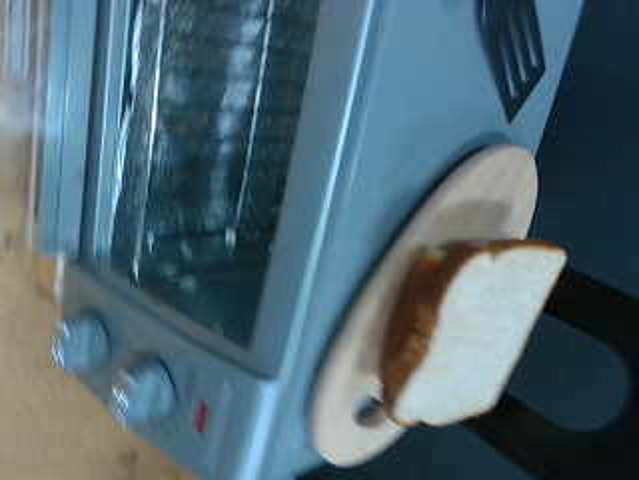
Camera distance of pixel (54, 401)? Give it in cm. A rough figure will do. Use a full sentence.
The camera sees pixel (54, 401) at a depth of 52 cm.
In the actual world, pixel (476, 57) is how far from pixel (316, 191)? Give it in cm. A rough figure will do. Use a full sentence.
The distance separating pixel (476, 57) and pixel (316, 191) is roughly 11 cm.
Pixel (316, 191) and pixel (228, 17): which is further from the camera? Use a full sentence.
Of the two, pixel (316, 191) and pixel (228, 17), the farther is pixel (228, 17).
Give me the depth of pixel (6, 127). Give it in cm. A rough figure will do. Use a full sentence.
Looking through the camera, pixel (6, 127) is about 40 cm away.
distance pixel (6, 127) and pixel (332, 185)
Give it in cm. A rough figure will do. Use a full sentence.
Pixel (6, 127) and pixel (332, 185) sit about 25 cm from each other.
